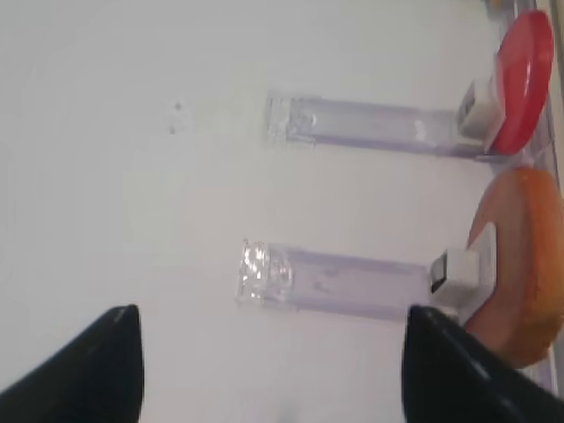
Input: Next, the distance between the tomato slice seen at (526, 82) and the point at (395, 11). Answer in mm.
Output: ~144 millimeters.
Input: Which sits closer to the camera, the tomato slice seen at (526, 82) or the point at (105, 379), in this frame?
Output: The point at (105, 379).
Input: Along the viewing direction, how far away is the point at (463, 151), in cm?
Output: ~36.2 centimeters.
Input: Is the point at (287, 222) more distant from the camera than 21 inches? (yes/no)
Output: No.
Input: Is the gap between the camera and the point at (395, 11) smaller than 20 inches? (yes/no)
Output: Yes.
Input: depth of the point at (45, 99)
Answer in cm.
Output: ~38.5 centimeters.
